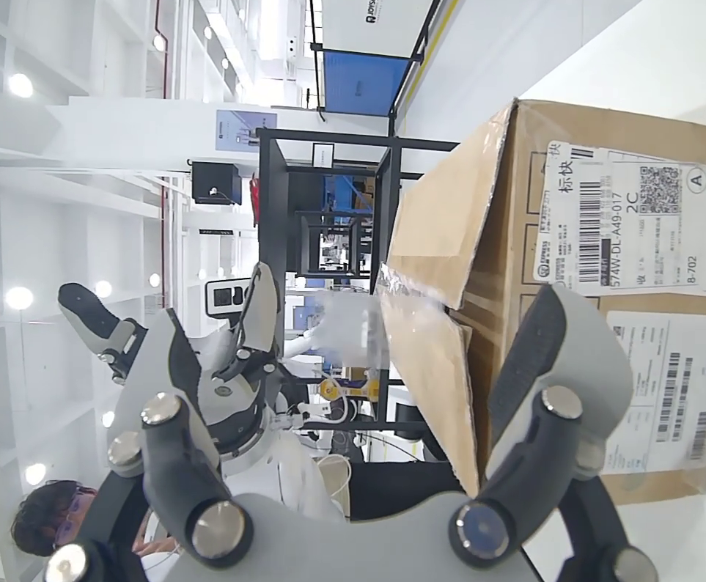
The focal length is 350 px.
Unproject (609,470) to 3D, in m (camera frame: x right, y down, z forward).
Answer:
(0.150, 0.107, 0.203)

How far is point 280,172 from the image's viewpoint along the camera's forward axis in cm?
99.7

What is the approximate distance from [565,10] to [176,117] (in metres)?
3.697

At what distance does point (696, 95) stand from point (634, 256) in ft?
0.488

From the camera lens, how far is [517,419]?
78 mm

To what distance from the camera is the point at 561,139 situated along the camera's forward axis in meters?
0.181

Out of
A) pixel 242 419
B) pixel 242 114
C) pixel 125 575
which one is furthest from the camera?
pixel 242 114

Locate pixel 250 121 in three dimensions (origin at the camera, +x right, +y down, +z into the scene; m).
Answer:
(-1.104, -1.781, 3.679)

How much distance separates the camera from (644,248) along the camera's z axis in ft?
0.623

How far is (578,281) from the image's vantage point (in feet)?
0.625

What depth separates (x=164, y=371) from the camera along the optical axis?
9.2 centimetres

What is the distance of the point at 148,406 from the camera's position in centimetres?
8.1

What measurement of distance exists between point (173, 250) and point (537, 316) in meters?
5.853

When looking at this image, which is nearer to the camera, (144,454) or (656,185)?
(144,454)

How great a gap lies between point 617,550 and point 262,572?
0.213ft

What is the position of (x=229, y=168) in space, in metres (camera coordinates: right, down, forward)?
(-1.340, -1.289, 3.772)

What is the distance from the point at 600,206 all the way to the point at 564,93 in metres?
0.272

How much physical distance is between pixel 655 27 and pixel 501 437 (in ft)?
1.190

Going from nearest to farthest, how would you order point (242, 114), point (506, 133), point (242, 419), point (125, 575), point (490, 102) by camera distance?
point (125, 575) < point (506, 133) < point (242, 419) < point (490, 102) < point (242, 114)

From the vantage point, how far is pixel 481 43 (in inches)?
79.90

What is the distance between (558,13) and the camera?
129.4 cm

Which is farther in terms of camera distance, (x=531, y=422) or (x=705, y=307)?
(x=705, y=307)
